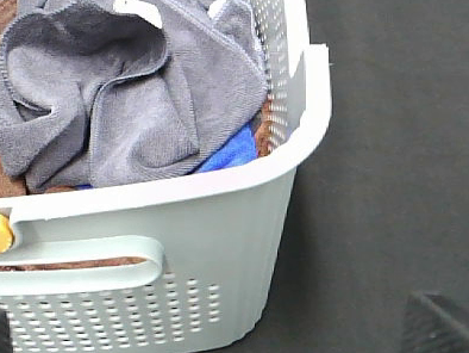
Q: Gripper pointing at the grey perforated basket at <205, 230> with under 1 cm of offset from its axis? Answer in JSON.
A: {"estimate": false}
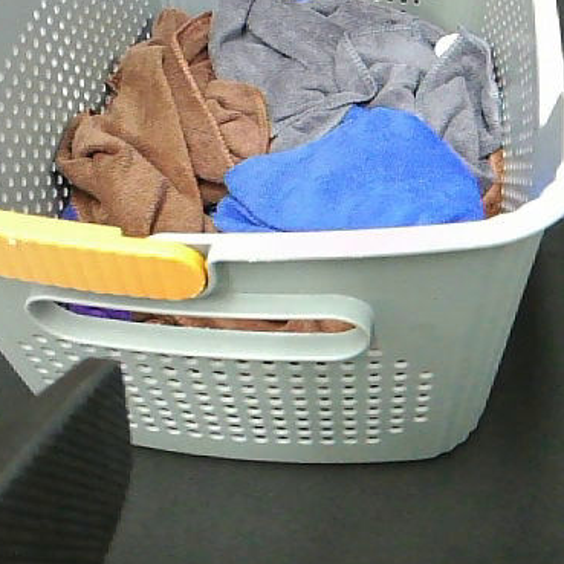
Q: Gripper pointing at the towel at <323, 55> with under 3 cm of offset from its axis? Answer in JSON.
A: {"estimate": true}
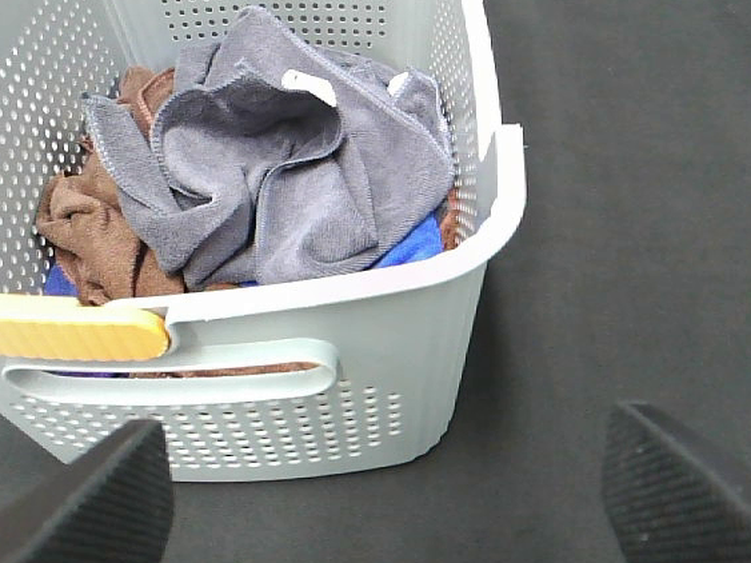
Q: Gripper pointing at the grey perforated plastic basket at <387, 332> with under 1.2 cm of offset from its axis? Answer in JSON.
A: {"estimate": false}
